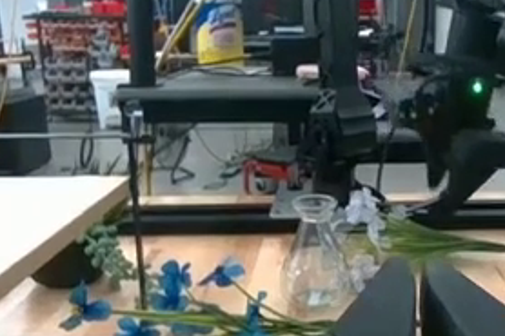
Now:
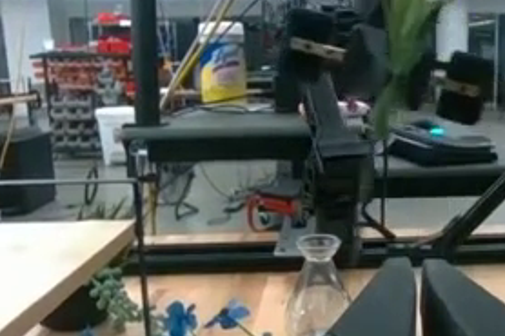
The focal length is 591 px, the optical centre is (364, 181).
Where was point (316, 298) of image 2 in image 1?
[312, 259]
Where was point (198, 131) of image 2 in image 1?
[195, 92]
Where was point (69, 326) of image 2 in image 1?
[63, 282]
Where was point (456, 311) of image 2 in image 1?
on the gripper
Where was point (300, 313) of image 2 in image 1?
[295, 273]
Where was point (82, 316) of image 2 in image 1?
[76, 274]
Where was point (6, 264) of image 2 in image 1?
out of view
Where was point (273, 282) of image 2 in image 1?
[268, 243]
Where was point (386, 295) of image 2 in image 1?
on the gripper
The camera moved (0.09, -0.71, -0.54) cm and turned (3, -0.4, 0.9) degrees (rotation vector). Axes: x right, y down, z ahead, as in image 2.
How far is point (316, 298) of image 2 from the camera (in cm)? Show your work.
Same point in image 1: (312, 259)
Lens distortion: small
With the camera's turn undone = (312, 259) rotated by (-3, 0.4, -0.9) degrees = (317, 291)
Parallax in y = 291 - 298 = -7 px, too small to triangulate
Depth by eye: about 54.8 cm
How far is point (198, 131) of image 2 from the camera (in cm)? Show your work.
Same point in image 1: (195, 92)
Lens distortion: small
With the camera's turn undone = (195, 92) rotated by (-3, 0.4, -0.9) degrees = (199, 126)
Parallax in y = 126 - 131 = -5 px, too small to triangulate
Depth by eye: about 106.0 cm
